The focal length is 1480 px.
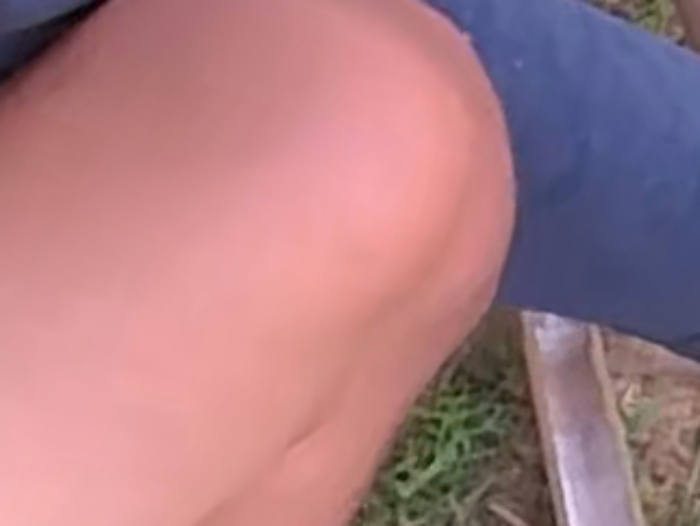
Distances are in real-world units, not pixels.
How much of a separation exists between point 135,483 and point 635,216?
0.199m

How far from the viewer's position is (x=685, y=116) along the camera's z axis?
1.564 feet

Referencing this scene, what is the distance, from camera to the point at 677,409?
790 mm

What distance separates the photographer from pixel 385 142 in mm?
324

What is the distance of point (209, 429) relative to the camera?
0.358 metres

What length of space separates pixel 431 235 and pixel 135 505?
4.21 inches

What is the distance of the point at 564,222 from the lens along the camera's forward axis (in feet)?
1.627

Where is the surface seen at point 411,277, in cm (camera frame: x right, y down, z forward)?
(1.5, 0.3, 34.6)

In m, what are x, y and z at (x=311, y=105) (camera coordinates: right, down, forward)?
(-0.008, -0.034, 0.327)

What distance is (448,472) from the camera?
751 mm

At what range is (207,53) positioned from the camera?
342 millimetres

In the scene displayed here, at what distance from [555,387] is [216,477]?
0.407 meters

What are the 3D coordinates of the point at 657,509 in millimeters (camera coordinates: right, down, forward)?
(158, 127, 747)

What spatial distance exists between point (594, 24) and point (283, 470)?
185mm

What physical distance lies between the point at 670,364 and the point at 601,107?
363 mm

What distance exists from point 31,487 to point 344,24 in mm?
138

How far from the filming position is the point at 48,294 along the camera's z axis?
0.350 m

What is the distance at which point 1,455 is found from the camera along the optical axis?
1.200 feet
